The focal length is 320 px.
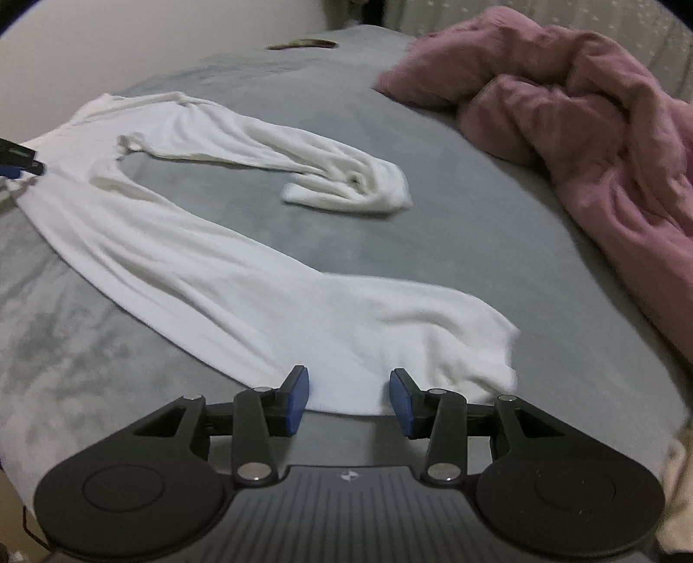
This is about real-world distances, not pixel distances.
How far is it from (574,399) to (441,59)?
455mm

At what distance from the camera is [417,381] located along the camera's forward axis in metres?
0.16

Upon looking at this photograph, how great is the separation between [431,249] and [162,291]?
193 millimetres

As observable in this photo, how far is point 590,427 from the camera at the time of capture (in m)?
0.16

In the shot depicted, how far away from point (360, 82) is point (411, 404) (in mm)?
598

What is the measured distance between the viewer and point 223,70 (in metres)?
0.50

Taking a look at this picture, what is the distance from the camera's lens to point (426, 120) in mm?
409

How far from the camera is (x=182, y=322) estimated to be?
0.17 meters

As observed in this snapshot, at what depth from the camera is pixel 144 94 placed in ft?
1.35

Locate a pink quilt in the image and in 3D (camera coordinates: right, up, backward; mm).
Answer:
[584, 143], at (254, 167, -246)

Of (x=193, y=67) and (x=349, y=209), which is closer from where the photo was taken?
(x=349, y=209)

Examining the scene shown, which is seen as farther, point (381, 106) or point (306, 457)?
point (381, 106)

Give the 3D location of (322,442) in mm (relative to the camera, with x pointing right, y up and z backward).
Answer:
(-12, -70, -146)

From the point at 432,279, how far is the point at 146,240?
0.22 m

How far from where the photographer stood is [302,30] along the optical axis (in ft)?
5.46

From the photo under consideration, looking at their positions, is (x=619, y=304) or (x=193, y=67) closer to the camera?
(x=619, y=304)

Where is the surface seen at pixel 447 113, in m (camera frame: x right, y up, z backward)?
(0.159, 0.297, -0.439)

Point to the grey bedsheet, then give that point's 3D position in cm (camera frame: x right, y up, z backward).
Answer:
(454, 238), at (8.6, 4.9, -24.7)

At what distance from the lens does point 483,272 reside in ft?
0.74
